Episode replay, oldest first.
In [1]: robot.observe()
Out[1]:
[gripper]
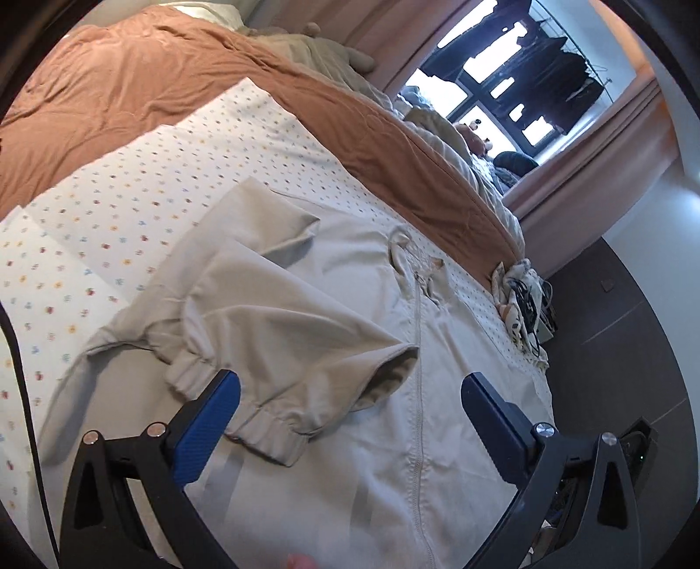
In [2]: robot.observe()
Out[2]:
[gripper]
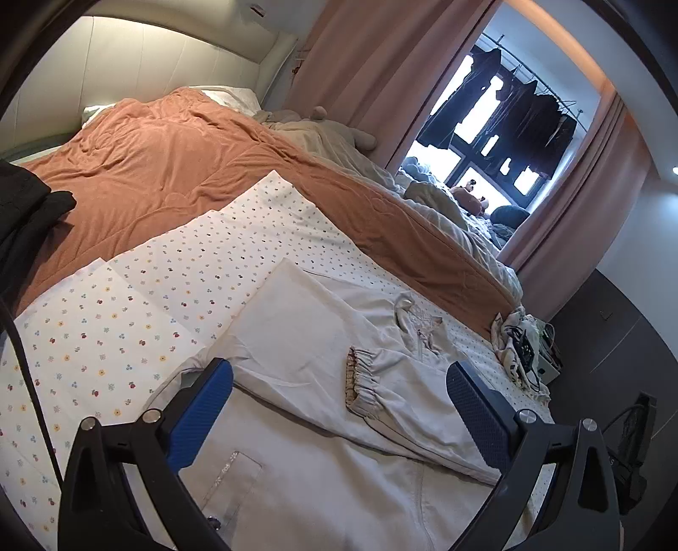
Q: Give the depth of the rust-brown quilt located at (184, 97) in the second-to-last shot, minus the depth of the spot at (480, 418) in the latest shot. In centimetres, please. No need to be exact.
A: 24 centimetres
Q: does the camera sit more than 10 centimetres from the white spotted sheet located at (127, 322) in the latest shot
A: Yes
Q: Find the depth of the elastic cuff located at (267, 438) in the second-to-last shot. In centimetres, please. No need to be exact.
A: 17 centimetres
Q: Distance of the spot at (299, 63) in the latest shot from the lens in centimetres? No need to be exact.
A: 108 centimetres
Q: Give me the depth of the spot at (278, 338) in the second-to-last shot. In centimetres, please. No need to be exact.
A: 19 centimetres
